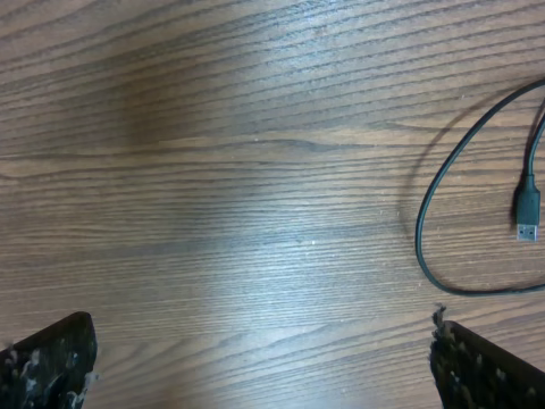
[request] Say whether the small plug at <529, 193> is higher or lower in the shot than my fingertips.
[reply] Higher
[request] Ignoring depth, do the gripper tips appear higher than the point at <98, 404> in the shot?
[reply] Yes
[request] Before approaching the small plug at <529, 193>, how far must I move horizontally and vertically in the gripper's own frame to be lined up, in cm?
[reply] Right by 18.5 cm; down by 3.5 cm
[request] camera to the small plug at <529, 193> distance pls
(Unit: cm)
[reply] Around 26.0 cm
